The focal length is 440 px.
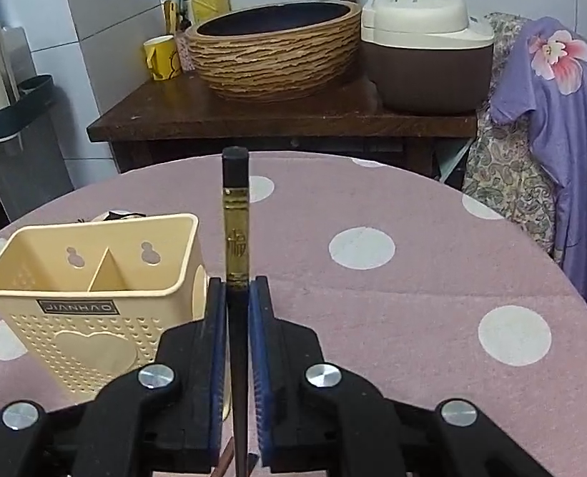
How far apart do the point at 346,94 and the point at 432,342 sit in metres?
0.583

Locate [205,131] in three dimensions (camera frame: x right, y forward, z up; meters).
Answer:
(-0.167, 0.808, 0.202)

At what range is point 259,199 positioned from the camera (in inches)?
22.26

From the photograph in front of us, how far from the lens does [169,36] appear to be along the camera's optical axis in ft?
3.436

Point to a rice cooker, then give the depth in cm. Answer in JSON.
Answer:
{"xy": [425, 52], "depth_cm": 61.2}

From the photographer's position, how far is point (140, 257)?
291 millimetres

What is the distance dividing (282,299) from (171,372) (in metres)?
0.345

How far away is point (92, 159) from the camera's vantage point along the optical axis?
1.000m

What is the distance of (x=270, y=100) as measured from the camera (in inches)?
31.94

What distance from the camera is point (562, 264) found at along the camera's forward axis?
684mm

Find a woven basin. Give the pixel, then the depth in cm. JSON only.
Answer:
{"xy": [272, 46], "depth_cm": 71.9}

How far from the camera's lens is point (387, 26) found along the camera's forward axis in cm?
62.1

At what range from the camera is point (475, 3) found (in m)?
0.955

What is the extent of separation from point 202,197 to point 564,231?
1.980ft

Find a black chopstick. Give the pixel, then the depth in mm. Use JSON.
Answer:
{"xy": [235, 289], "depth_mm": 117}

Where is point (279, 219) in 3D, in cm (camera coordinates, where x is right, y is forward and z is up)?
(-1.7, 52.6, 2.3)

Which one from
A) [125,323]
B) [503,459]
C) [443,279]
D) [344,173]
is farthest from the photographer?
[344,173]

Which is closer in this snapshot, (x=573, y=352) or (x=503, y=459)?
(x=503, y=459)

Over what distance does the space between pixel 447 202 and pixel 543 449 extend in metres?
0.323

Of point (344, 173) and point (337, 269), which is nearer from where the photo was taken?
point (337, 269)
